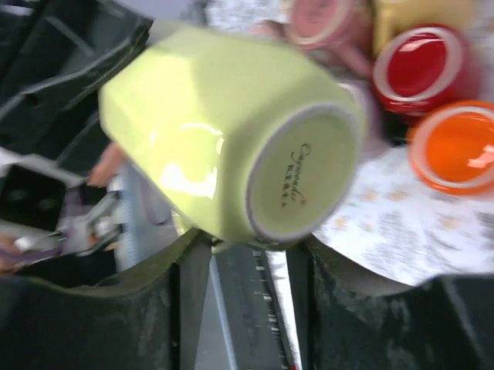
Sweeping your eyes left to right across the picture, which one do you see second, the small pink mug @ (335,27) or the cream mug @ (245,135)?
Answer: The small pink mug.
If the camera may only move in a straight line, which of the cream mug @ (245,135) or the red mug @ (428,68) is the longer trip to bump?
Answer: The red mug.
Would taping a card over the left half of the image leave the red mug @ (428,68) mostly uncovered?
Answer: Yes.
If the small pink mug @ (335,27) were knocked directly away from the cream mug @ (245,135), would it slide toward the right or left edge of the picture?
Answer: Right.
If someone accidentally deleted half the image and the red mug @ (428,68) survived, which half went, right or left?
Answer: Left.
